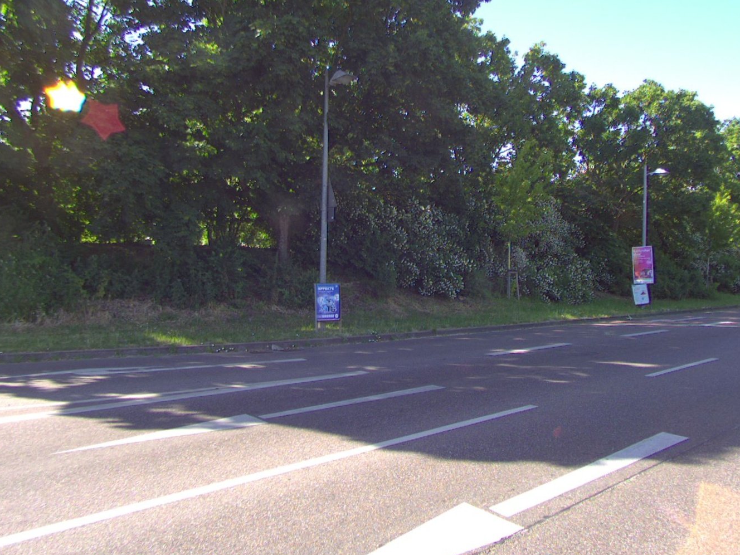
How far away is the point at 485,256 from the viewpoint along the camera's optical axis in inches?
984

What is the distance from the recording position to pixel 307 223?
1912 centimetres

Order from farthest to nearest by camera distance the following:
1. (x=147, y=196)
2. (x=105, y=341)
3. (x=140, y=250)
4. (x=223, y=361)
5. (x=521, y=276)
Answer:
(x=521, y=276) > (x=140, y=250) > (x=147, y=196) > (x=105, y=341) > (x=223, y=361)

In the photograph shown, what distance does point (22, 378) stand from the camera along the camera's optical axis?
299 inches

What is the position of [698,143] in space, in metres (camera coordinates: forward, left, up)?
(29.61, -16.84, 6.65)

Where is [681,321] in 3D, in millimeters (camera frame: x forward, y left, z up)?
(19633, -10570, -1451)

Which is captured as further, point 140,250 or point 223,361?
point 140,250

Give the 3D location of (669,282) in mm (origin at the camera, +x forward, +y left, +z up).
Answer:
(31982, -16604, -246)

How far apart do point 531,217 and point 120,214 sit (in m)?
19.5

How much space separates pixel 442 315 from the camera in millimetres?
18010

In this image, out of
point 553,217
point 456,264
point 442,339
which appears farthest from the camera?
point 553,217

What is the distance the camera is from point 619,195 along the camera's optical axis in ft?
114

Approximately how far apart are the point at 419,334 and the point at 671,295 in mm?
24001

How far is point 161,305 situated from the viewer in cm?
1359

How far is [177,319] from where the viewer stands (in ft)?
43.3

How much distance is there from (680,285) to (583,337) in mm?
21562

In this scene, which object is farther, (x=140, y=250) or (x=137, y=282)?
(x=140, y=250)

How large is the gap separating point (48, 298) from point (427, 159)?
10024 mm

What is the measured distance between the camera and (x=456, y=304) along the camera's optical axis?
67.3ft

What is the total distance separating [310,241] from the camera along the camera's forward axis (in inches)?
739

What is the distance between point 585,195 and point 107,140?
25197mm

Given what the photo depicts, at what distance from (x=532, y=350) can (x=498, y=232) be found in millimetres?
14794

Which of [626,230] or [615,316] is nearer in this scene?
[615,316]
